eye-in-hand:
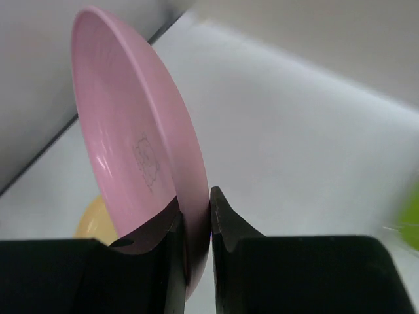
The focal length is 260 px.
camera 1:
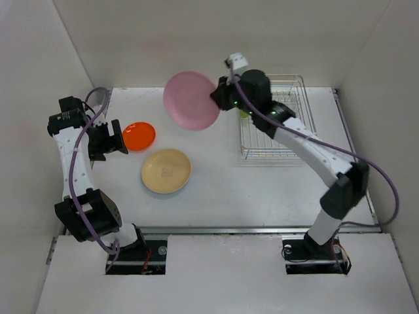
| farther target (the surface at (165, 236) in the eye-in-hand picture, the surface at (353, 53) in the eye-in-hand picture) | The surface at (353, 53) in the eye-in-hand picture. |
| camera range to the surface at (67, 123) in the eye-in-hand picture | 690mm. |
